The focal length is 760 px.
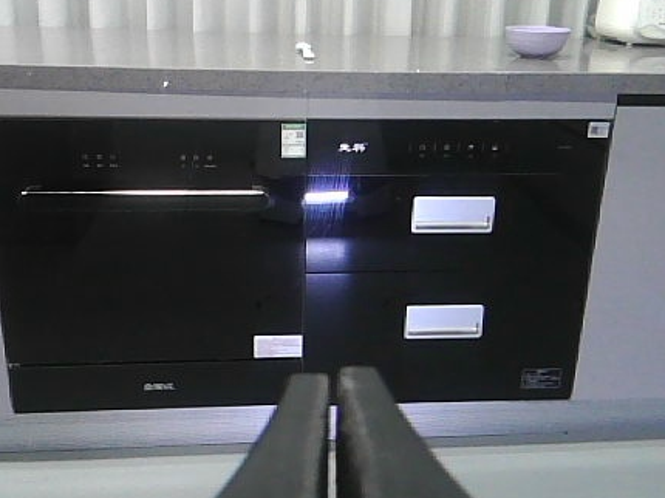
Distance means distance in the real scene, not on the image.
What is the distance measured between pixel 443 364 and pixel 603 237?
0.42m

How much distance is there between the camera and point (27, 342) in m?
1.51

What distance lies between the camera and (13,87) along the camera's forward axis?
1324mm

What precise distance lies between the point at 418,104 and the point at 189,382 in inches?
28.65

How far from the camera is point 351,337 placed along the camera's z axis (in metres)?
1.58

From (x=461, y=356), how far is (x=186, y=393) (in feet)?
1.90

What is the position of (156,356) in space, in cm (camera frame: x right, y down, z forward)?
(-35.3, 21.7, 155.0)

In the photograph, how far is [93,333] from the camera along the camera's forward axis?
59.69 inches

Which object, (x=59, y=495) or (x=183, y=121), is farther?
(x=59, y=495)

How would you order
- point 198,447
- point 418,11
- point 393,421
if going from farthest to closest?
point 418,11 → point 198,447 → point 393,421

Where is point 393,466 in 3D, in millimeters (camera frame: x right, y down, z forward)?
(7, 24, 87)

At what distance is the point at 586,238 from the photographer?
1547 mm

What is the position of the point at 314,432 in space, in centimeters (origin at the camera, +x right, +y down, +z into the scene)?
(-0.2, 2.3, 9.5)

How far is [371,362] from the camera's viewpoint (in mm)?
1610

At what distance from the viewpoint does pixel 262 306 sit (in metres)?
1.53

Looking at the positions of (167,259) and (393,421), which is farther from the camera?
(167,259)

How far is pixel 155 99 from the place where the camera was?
135.7cm

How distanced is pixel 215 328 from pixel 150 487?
343mm

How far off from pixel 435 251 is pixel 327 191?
25.4cm

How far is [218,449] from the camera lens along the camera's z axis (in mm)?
1659

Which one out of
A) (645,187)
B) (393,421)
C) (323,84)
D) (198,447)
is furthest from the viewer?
(198,447)

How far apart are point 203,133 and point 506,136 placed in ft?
1.86

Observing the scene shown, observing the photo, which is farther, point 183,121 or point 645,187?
point 645,187
